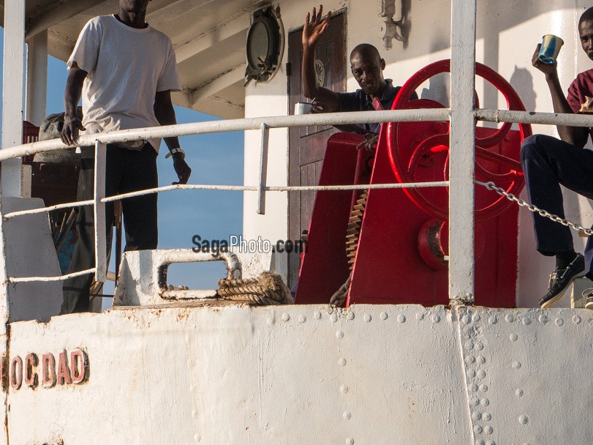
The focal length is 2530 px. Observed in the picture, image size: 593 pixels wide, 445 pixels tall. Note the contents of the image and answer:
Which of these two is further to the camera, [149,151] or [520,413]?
[149,151]

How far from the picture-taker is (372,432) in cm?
1155

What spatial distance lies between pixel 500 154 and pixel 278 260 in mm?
4575

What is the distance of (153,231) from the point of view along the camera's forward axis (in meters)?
15.4

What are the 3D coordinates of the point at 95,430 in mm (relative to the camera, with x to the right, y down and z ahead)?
(-1042, 1078, 13075)

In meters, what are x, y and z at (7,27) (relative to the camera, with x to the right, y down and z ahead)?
(-1.73, -1.17, 15.16)

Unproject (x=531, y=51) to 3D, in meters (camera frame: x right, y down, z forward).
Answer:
(1.43, -1.03, 15.35)

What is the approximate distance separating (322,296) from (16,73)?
2322mm

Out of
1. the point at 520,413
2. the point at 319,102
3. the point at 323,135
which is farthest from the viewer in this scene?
the point at 323,135

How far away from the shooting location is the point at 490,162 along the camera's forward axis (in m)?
13.9

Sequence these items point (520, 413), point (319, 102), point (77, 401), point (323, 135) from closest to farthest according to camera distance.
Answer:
point (520, 413) → point (77, 401) → point (319, 102) → point (323, 135)

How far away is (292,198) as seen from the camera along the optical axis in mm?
19568

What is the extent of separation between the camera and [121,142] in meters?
13.6

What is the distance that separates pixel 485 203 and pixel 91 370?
2270 millimetres

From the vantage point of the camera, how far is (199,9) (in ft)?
69.3

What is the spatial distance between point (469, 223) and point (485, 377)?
27.4 inches

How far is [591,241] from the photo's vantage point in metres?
11.4

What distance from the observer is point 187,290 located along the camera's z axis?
46.0 ft

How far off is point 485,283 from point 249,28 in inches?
282

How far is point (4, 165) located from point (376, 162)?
9.15ft

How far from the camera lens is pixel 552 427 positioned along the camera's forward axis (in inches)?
439

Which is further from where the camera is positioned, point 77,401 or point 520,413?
point 77,401
